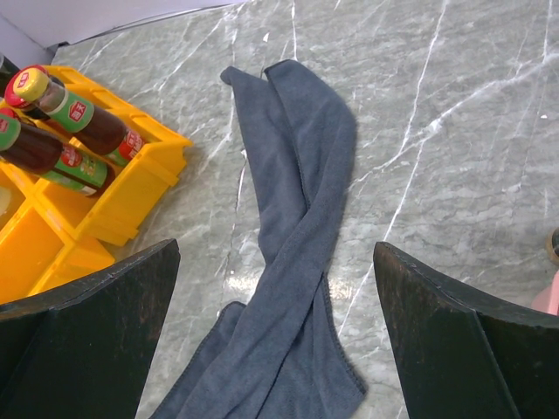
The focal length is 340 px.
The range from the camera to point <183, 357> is 15.1 in.
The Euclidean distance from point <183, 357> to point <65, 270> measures 6.8 in.
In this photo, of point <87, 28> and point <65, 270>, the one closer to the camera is point <65, 270>.
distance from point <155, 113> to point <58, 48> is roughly 15.1 in
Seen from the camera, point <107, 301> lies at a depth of 3.7 in.
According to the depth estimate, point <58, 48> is 28.7 in from the camera.
